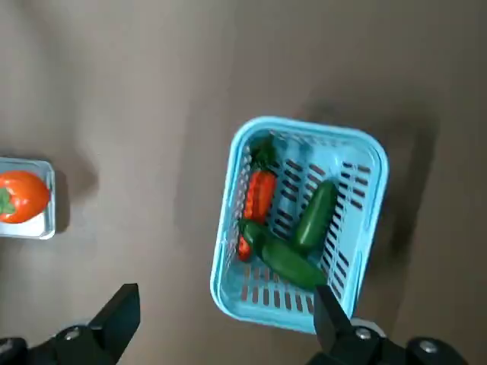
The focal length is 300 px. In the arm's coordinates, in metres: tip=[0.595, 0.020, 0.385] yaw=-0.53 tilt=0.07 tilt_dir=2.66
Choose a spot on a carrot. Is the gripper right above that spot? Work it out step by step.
Carrot: pixel (258, 199)
Spot straight below the gripper: (254, 191)
Offset right in the image ~ 0.007 m
Offset up in the image ~ -0.012 m
Image right, in the arm's axes = (cos(yaw), sin(yaw)) = (cos(-0.53), sin(-0.53)) = (0.863, -0.506)
Image up, in the arm's axes = (-sin(yaw), cos(yaw)) = (0.506, 0.863)
Move = offset right * image right + offset up * image up = 0.007 * (0.863, -0.506) + (-0.012) * (0.506, 0.863) = (0.000, -0.014) m
New position = tip + move = (0.595, 0.020) + (0.000, -0.014) = (0.595, 0.006) m
Length of the move = sqrt(0.000**2 + (-0.014)**2) = 0.014 m
Lined up (within 0.02 m)? 0.014 < 0.02, so yes
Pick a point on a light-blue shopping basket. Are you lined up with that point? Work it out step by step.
Light-blue shopping basket: pixel (228, 220)
Spot straight below the gripper: (254, 191)
Offset right in the image ~ -0.030 m
Offset up in the image ~ -0.024 m
Image right, in the arm's axes = (cos(yaw), sin(yaw)) = (cos(-0.53), sin(-0.53)) = (0.863, -0.506)
Image up, in the arm's axes = (-sin(yaw), cos(yaw)) = (0.506, 0.863)
Move = offset right * image right + offset up * image up = -0.030 * (0.863, -0.506) + (-0.024) * (0.506, 0.863) = (-0.038, -0.006) m
New position = tip + move = (0.595, 0.020) + (-0.038, -0.006) = (0.557, 0.014) m
Length of the move = sqrt((-0.038)**2 + (-0.006)**2) = 0.038 m
Lined up (within 0.02 m)? 0.038 >= 0.02, so no
